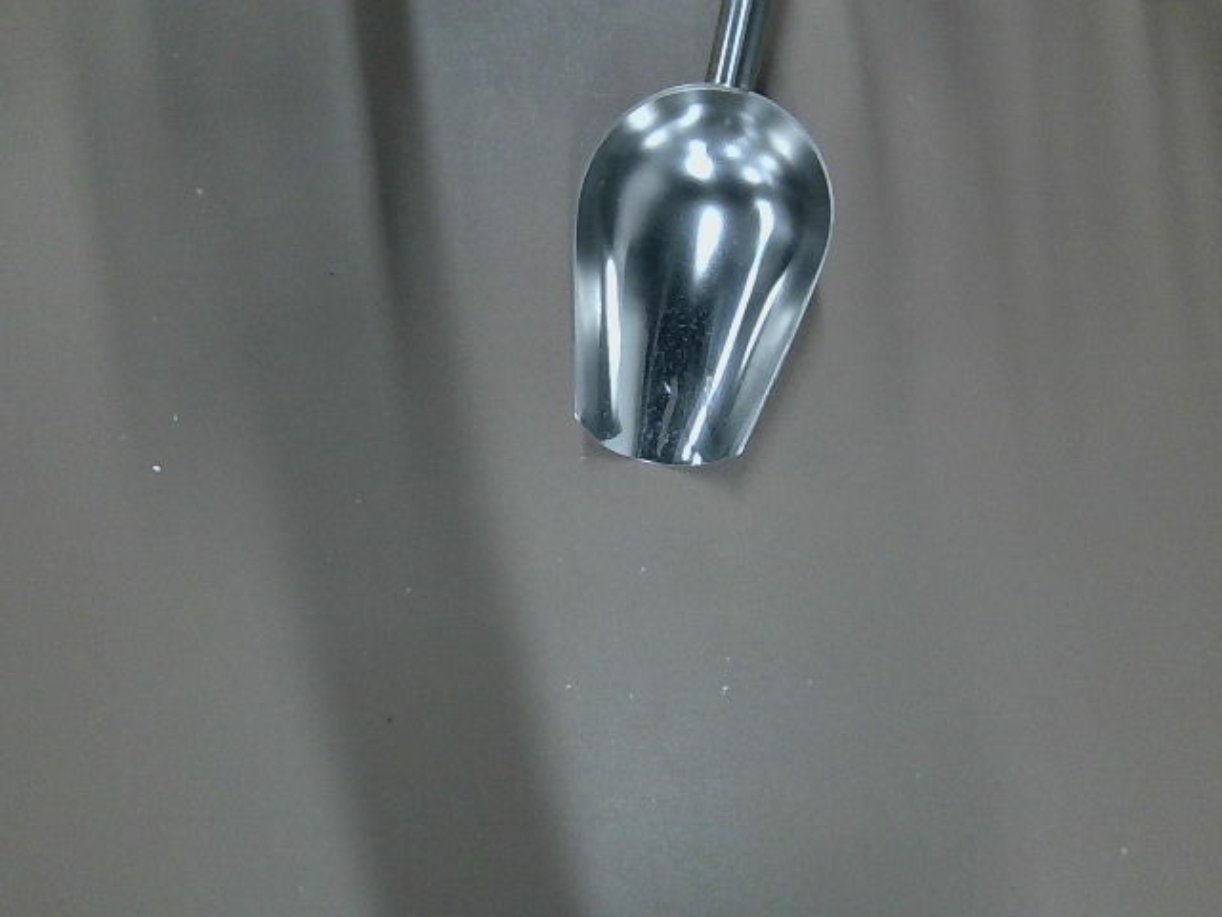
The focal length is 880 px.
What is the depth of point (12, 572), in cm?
37.9
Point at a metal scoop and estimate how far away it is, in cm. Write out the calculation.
Location: (699, 304)
Endpoints: (575, 225), (829, 239)
Size in pixels = √((829 - 575)² + (239 - 225)²) = 254 px
Physical size ≈ 9.6 cm
Depth = focal length × physical size / size in pixels = 880 × 9.6 / 254 = 33.3 cm
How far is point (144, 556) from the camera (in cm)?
37.8
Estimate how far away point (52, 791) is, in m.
0.384
